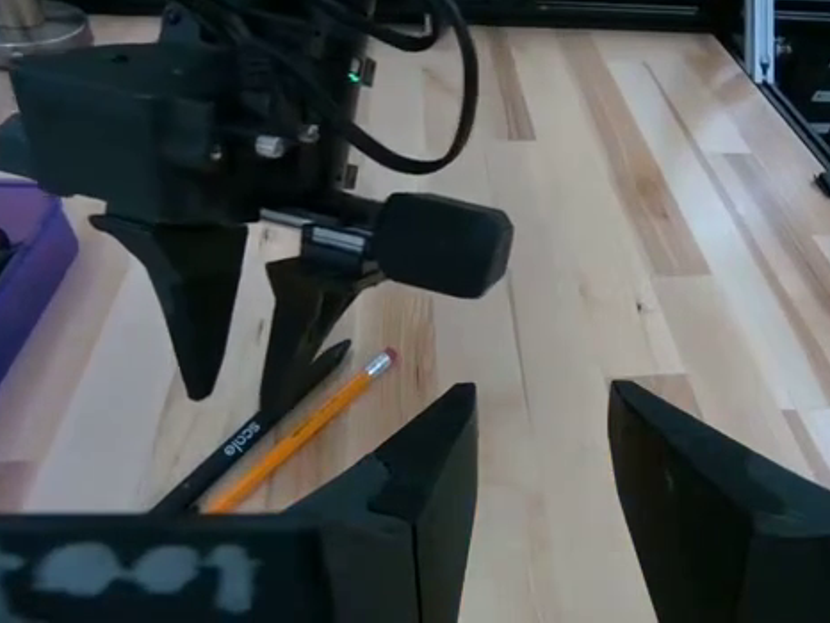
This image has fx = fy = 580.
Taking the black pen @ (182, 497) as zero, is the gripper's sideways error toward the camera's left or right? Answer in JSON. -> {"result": "right"}
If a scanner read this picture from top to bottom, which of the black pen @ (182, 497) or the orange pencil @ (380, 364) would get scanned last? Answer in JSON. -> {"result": "the black pen"}
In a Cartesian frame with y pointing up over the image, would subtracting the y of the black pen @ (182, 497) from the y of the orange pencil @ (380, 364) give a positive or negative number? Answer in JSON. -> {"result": "positive"}
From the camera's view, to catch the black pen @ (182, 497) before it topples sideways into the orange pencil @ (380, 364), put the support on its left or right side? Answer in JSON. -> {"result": "right"}
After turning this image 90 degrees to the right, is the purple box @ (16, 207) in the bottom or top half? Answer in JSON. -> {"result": "top"}
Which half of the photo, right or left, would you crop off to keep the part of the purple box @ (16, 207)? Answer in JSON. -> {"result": "right"}
